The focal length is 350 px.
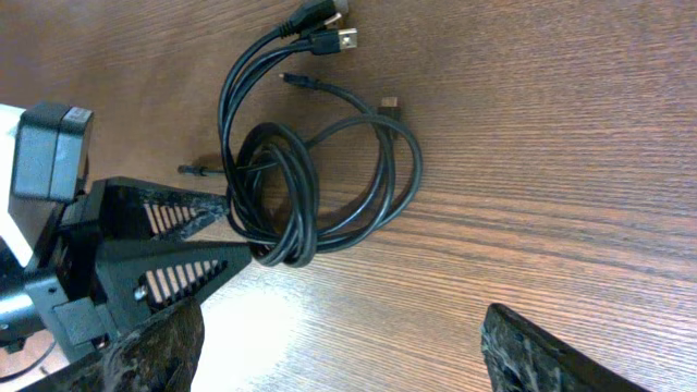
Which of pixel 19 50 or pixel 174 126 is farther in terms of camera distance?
pixel 19 50

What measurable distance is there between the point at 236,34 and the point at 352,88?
0.134m

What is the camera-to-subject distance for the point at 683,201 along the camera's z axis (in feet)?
0.523

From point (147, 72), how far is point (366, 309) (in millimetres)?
339

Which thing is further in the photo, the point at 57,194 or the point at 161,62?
the point at 161,62

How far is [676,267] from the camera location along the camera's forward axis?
161 millimetres

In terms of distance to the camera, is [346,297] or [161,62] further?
[161,62]

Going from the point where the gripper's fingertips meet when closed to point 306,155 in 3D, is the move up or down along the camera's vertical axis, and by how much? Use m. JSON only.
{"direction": "up", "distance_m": 0.060}

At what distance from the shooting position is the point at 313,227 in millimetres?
225

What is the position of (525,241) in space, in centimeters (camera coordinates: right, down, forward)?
(9.8, 2.6, 19.2)

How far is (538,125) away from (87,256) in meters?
0.259

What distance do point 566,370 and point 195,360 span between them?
83mm

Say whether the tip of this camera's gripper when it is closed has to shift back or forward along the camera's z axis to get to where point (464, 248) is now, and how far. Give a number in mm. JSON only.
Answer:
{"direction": "forward", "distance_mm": 114}

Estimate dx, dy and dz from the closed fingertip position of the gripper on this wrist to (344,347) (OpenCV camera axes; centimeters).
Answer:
(0.0, 7.5, 15.7)

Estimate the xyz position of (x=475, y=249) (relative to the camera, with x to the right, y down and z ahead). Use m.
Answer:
(0.076, 0.032, 0.206)

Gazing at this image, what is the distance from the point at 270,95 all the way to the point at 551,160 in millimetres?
208

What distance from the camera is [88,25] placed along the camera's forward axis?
0.449m

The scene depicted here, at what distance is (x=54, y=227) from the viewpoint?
0.195 m

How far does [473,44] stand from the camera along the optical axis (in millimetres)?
207

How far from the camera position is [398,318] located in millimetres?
231

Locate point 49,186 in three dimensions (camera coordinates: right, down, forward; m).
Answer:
(-0.144, -0.004, 0.170)

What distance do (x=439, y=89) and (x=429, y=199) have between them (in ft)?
0.223

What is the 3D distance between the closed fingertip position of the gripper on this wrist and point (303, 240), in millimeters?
134

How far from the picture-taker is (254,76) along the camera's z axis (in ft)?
0.818

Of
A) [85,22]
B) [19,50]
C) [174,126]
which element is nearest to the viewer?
[174,126]

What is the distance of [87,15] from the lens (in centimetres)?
45.0

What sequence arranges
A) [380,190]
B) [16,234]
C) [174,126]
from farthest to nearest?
[174,126]
[380,190]
[16,234]
